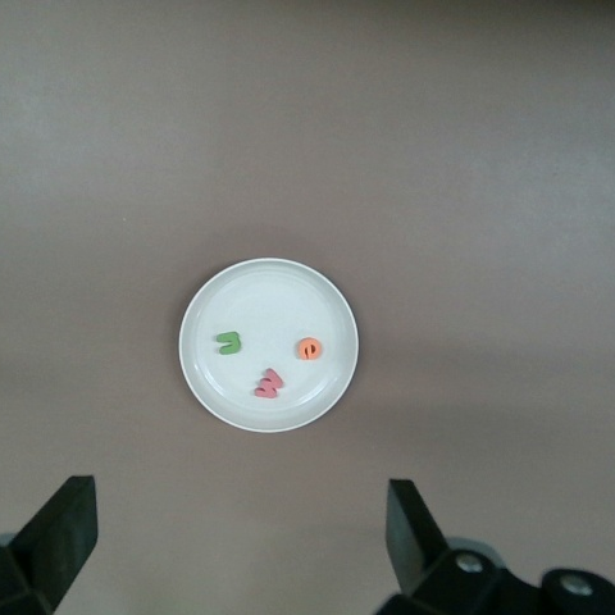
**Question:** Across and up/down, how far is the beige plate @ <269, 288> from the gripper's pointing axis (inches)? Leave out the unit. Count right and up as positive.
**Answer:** 0.2, 1.5

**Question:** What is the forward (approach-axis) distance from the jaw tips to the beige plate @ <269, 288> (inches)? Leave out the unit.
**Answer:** 15.7

